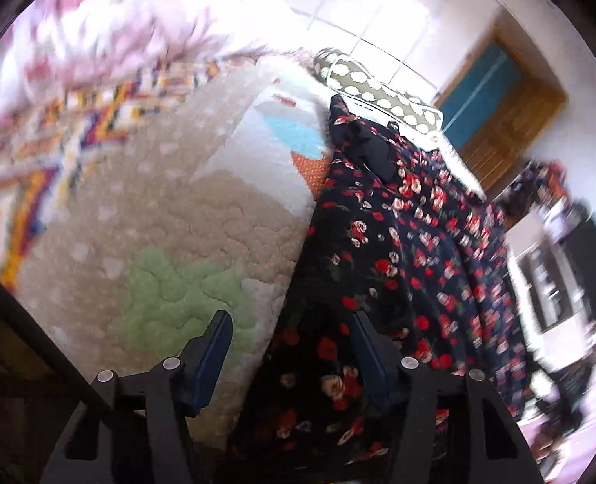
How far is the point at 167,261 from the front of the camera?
130 millimetres

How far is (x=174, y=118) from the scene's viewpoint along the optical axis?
0.737 ft

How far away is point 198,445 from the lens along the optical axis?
85 mm

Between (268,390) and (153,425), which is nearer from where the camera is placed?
(153,425)

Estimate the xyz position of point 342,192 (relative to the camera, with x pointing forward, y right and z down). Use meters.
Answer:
(0.234, 0.045, -0.050)

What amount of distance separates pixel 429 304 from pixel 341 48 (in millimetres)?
2267

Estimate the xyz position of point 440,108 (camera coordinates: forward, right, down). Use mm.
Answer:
(2279, 1792, -1692)

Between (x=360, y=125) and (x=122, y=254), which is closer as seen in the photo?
(x=122, y=254)

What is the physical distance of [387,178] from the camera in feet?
0.938

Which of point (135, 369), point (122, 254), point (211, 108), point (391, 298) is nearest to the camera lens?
point (135, 369)

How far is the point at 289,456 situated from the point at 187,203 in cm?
17.7

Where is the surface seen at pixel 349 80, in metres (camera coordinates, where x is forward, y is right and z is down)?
(0.517, 0.135, -0.424)

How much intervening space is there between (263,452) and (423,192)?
0.325 m

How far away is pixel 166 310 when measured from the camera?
11.5 centimetres

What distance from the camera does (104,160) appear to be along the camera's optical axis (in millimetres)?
155

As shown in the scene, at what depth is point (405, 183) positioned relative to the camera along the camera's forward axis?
0.283 meters

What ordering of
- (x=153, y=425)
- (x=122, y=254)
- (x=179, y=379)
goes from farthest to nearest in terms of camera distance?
(x=122, y=254) → (x=179, y=379) → (x=153, y=425)

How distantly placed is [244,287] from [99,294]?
0.301 feet

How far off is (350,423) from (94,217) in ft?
0.689

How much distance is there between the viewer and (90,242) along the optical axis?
4.36 inches

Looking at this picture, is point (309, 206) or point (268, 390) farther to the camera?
point (309, 206)

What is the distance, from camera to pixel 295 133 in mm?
306

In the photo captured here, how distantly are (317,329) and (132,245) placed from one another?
12.7cm
